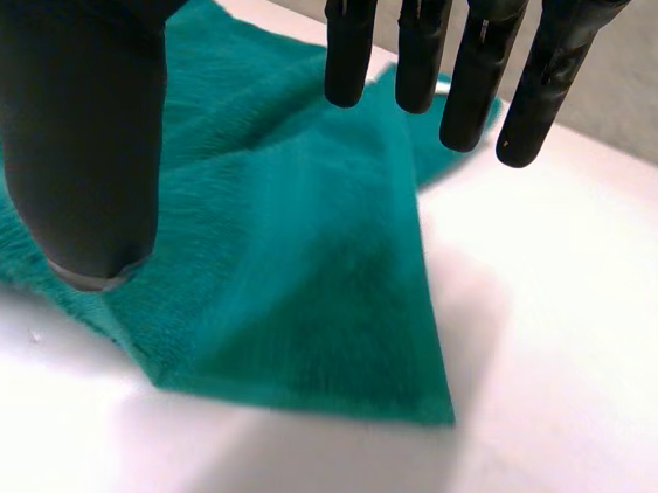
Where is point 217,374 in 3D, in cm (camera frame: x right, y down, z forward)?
(-3.9, 4.5, 16.4)

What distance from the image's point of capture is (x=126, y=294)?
180 millimetres

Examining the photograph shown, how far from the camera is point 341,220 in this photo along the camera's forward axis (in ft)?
0.843

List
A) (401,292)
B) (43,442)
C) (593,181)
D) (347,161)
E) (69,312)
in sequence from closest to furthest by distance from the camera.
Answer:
(43,442) → (69,312) → (401,292) → (347,161) → (593,181)

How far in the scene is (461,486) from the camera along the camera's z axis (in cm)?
15.4

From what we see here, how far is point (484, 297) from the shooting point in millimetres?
239

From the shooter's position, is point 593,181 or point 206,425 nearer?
point 206,425

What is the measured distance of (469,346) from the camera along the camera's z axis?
20.8cm

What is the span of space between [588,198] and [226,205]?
0.318 meters

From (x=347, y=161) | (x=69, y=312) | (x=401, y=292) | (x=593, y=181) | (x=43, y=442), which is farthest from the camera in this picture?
(x=593, y=181)

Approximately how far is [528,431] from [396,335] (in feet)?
0.206

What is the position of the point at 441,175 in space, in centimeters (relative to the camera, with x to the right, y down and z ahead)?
(8.5, -5.3, 34.3)

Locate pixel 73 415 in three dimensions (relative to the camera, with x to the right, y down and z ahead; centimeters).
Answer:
(-7.7, 5.1, 14.1)

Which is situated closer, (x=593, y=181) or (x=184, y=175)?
(x=184, y=175)

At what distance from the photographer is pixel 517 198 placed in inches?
13.80

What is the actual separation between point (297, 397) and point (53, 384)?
3.08 inches

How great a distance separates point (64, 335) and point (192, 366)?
0.045m

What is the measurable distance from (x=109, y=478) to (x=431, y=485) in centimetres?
9.8

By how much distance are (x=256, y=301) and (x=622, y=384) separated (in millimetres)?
173

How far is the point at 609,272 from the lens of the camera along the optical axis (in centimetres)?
29.4

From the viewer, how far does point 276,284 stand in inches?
8.15

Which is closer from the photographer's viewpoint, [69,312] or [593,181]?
[69,312]

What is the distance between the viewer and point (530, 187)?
376mm
